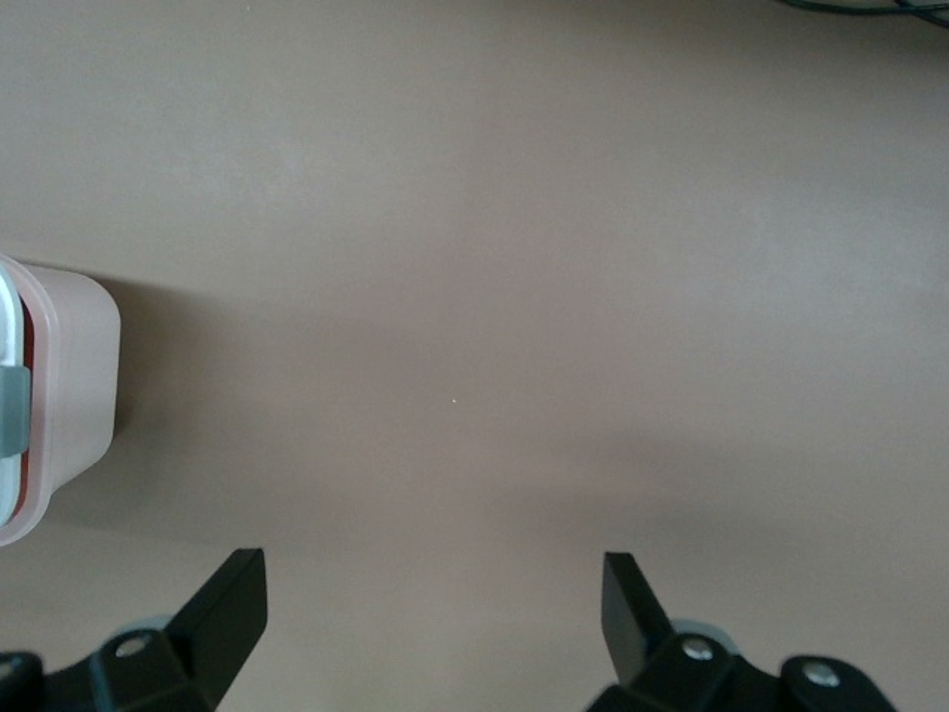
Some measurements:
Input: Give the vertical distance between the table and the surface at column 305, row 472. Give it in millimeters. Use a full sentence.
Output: Measured up from the table, the surface at column 305, row 472 is at 0 millimeters.
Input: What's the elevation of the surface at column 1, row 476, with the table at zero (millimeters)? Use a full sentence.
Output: Measured up from the table, the surface at column 1, row 476 is at 153 millimeters.
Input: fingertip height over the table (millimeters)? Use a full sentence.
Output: The fingertips are 418 millimeters off the table.
